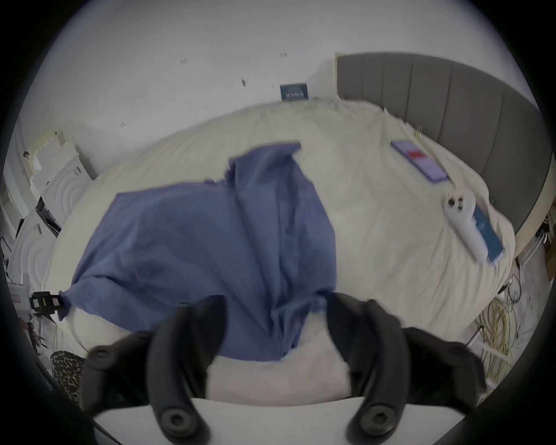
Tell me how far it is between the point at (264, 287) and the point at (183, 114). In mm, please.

1215

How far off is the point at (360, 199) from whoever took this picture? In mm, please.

237

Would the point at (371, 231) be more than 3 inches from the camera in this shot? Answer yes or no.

yes

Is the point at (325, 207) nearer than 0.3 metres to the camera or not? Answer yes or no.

yes

